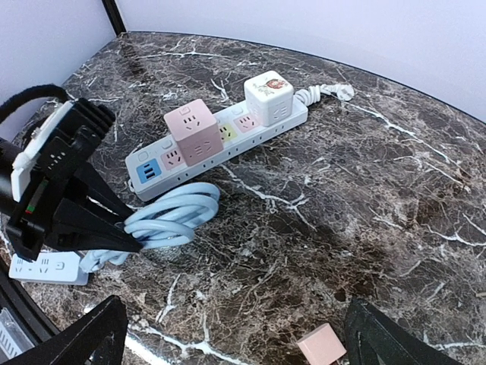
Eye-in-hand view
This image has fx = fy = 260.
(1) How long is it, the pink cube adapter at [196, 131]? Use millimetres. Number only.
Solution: 80
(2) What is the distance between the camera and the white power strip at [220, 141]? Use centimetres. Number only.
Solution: 35.8
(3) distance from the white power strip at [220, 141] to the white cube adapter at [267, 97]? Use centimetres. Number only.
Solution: 8.8
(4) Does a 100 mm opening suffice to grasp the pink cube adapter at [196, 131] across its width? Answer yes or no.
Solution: Yes.
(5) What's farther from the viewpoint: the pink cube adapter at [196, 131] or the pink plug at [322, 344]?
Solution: pink cube adapter
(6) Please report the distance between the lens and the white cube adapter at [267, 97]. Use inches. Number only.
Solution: 13.4
